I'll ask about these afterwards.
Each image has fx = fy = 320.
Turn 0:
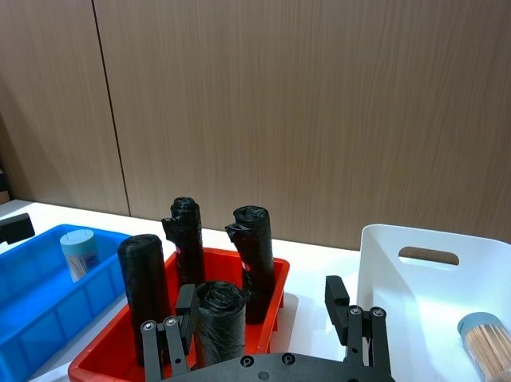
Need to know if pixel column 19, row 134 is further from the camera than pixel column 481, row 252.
Yes.
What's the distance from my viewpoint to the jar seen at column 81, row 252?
Approx. 19.0 inches.
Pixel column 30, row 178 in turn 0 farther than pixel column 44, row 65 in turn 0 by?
Approx. 5.5 inches.
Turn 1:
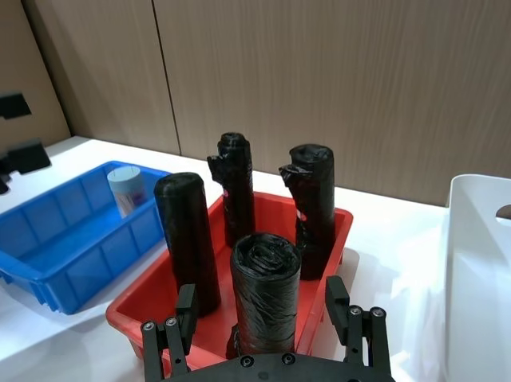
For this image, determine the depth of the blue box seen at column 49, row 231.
Approx. 18.5 inches.
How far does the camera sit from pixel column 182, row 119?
Approx. 26.4 inches.
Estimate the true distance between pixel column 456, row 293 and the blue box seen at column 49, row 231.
Approx. 21.9 inches.
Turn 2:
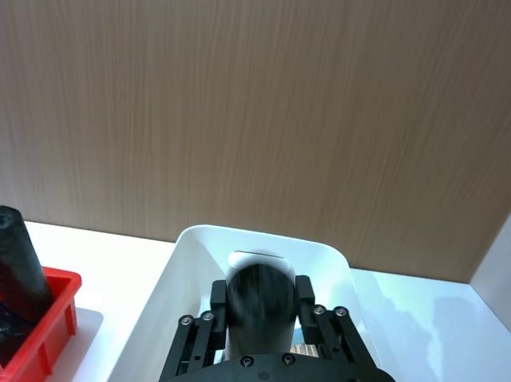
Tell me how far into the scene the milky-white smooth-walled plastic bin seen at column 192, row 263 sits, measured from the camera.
Approx. 15.1 inches.
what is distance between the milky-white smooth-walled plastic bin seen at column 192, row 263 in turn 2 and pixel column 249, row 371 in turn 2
Approx. 11.6 inches.
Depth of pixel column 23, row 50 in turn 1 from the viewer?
Approx. 28.2 inches.
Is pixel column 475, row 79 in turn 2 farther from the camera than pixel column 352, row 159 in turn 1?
No.
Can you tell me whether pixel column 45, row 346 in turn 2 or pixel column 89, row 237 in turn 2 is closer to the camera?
Pixel column 45, row 346 in turn 2.
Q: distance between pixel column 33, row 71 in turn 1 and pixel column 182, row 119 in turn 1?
Approx. 15.8 inches.
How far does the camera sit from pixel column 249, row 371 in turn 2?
Approx. 3.9 inches.
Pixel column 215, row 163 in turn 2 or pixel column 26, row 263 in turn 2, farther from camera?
Pixel column 215, row 163 in turn 2.
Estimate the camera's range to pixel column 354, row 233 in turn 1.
Approx. 18.3 inches.
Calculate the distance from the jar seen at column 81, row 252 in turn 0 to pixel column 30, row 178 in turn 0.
Approx. 18.3 inches.
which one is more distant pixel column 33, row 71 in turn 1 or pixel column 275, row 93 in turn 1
Pixel column 33, row 71 in turn 1.
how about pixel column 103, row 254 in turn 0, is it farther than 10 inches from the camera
Yes.
